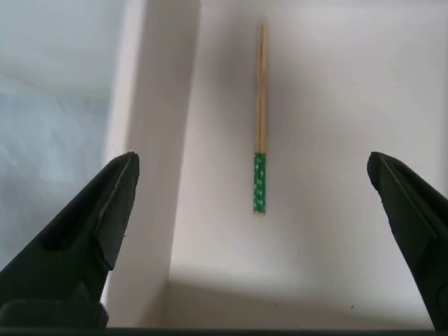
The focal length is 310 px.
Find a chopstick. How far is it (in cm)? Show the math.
Position in the image: (262, 38)
Edge pixels: (259, 214), (262, 24)
Apparent size = √((262 - 259)² + (214 - 24)²) = 190 px
Real size ≈ 23.4 cm
Depth = focal length · real size / apparent size = 310 · 23.4 / 190 = 38.2 cm
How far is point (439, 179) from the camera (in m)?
0.34
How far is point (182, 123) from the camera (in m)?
0.38
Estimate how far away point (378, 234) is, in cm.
35.3
